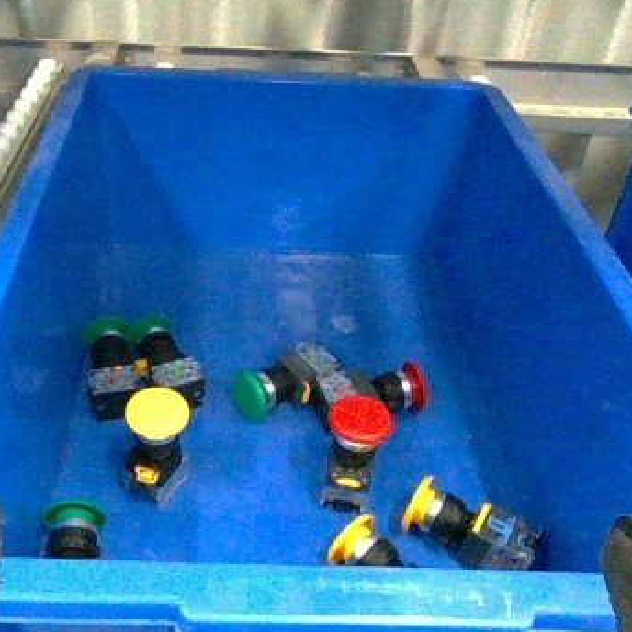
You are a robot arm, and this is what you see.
Left/right direction to push the yellow button seen at (x=157, y=410) to the red button seen at (x=361, y=419): right.
The horizontal direction the deep blue crate seen at (x=388, y=221) must move in the image to reach the yellow button seen at (x=157, y=410) is left.
With the yellow button seen at (x=157, y=410) as reference, camera depth of the deep blue crate seen at (x=388, y=221): farther.
the red button seen at (x=361, y=419) is the destination; in depth from the camera, the deep blue crate seen at (x=388, y=221) goes closer
the on-screen vertical direction for getting the red button seen at (x=361, y=419) to the deep blue crate seen at (x=388, y=221) is up
Vertical direction in the photo, the deep blue crate seen at (x=388, y=221) to the yellow button seen at (x=157, y=410): down.
